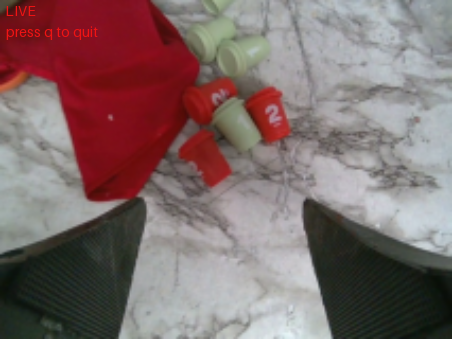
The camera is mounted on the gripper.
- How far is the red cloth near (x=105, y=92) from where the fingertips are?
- 168mm
